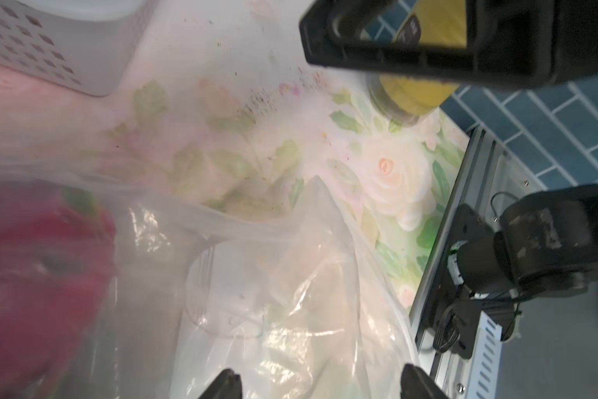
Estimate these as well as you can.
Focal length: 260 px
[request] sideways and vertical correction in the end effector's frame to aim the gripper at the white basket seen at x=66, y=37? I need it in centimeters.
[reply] 16.1 cm left and 11.1 cm up.
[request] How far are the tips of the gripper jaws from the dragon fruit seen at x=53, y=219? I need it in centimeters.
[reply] 21.4 cm.
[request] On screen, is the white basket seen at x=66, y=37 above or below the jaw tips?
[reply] Above.
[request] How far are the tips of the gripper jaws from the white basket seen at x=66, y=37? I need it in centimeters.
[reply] 23.8 cm.
